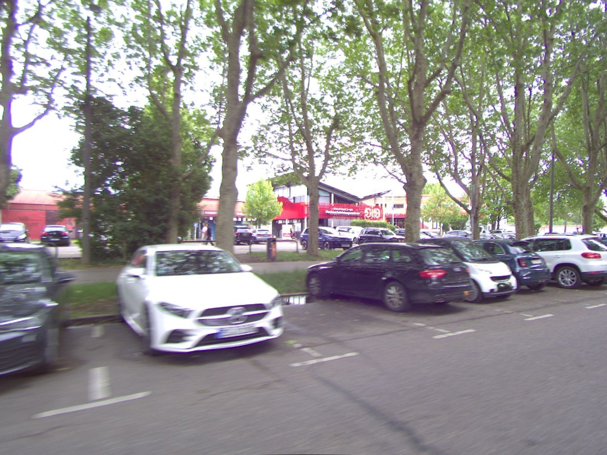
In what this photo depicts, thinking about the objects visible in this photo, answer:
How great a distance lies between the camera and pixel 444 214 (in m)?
54.6

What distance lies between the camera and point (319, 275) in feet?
32.8

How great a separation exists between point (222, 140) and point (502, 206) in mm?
64977

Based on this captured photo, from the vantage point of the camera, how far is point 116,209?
586 inches

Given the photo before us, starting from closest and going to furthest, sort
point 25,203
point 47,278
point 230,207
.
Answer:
point 47,278 → point 230,207 → point 25,203

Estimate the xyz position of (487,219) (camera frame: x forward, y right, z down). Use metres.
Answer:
(69.27, 34.30, -1.38)

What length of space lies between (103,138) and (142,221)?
3390mm

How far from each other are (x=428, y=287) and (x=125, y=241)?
1462 cm

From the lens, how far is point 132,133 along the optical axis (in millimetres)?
14631

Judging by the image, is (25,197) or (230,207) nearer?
(230,207)

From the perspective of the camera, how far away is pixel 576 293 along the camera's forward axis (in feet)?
32.3

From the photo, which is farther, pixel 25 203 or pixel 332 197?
pixel 332 197

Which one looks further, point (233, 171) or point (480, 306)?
point (233, 171)

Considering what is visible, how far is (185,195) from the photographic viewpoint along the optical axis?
53.9 ft

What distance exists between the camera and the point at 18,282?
4.48 metres

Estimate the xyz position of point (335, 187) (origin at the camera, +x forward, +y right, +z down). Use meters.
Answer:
(49.23, 4.23, -5.04)

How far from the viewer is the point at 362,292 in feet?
28.5

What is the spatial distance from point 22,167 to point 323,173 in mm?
26990

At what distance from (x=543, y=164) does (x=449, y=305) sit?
38486mm

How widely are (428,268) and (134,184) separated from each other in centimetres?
1279

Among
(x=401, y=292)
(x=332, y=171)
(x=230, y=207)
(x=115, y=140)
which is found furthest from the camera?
(x=332, y=171)

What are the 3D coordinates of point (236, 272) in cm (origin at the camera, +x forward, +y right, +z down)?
(585, -104, 68)

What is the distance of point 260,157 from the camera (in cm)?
2612
